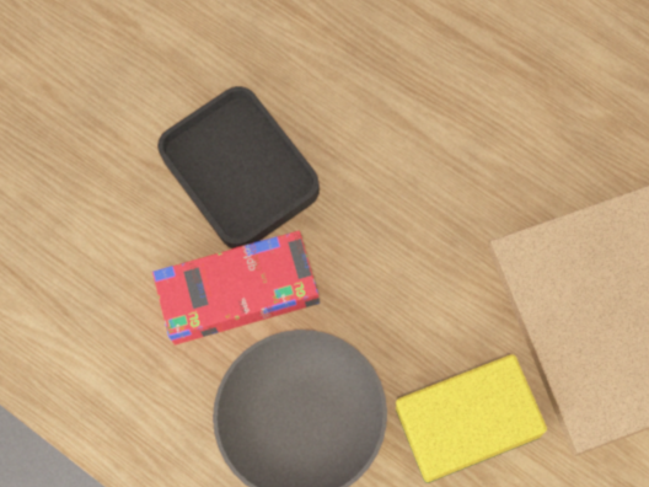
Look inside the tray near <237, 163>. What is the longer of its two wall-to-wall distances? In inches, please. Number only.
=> 3.8
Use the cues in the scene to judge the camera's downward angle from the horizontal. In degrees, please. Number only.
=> 72
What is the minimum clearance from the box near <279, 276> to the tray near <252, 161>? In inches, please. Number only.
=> 0.2
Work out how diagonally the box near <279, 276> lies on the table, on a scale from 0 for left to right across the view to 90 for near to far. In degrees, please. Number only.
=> 16
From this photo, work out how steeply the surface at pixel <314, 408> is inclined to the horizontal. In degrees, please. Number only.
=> 0
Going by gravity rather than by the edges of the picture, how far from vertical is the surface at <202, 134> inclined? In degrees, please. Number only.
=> 90
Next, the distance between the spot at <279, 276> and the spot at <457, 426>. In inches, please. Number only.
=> 6.3
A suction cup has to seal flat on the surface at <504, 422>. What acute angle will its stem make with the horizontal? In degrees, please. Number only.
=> 90
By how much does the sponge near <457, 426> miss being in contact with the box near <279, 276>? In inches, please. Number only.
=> 3.6
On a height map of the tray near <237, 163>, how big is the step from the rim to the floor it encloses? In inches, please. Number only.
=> 0.5
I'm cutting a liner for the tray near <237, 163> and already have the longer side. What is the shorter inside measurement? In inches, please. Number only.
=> 3.0
